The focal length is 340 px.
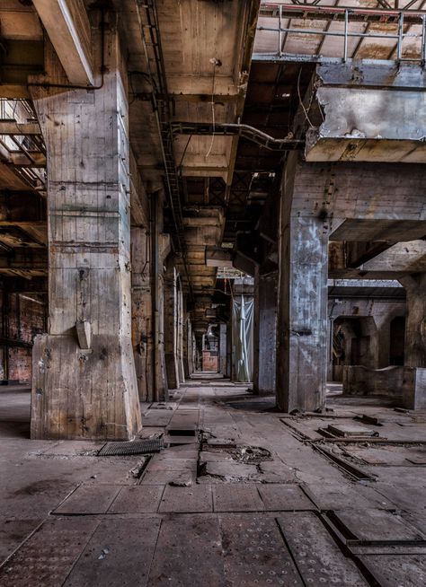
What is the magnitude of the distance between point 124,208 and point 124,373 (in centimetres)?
247

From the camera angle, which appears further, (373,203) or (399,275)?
(399,275)

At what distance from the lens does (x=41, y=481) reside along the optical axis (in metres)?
3.06

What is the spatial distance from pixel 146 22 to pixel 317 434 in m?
6.55

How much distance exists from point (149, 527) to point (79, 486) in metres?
1.02

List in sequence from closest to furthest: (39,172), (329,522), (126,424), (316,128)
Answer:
1. (329,522)
2. (126,424)
3. (316,128)
4. (39,172)

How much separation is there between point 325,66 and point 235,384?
1280 cm

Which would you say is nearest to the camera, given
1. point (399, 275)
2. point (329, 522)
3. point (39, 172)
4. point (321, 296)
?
point (329, 522)

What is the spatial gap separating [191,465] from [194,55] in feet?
19.6

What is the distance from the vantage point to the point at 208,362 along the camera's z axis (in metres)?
54.7

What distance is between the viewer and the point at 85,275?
4.76 metres

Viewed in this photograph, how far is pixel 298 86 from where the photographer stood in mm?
6840

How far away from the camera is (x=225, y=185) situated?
10.1 meters

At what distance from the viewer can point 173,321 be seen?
12703 millimetres

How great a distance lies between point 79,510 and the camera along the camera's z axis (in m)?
2.51

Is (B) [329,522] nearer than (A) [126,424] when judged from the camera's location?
Yes

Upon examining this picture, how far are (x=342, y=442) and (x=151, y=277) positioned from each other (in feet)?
20.0

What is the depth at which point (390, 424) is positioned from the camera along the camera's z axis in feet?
20.4

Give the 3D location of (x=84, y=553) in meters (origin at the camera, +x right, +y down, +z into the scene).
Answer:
(-0.77, 1.55, 2.00)

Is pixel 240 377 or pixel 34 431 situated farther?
pixel 240 377

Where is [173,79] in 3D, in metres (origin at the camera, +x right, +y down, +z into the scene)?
(-0.67, -3.69, 5.78)

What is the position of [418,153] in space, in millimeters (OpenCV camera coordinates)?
(4092, -2803, 6695)

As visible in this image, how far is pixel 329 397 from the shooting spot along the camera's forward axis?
10.9m
